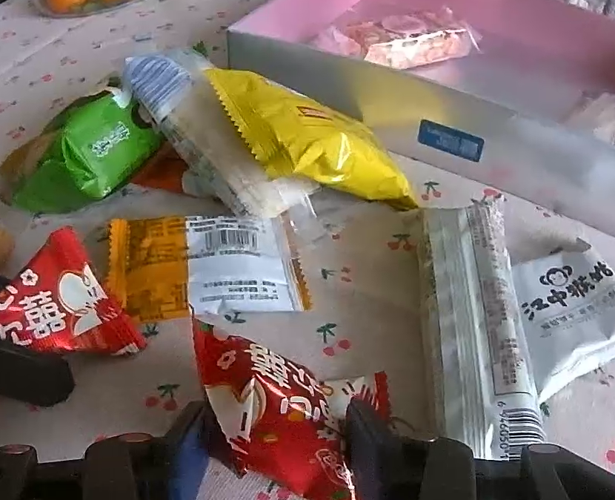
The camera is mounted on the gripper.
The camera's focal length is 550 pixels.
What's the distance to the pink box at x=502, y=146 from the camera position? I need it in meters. Roughly 0.241 m.
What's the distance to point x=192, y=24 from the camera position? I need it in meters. Roughly 0.393 m.
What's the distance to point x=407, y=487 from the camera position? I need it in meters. Roughly 0.092 m.
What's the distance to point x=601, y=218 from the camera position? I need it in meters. Roughly 0.237 m.
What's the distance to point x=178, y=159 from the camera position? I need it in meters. Roughly 0.255 m.
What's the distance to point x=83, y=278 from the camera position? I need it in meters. Roughly 0.171 m.
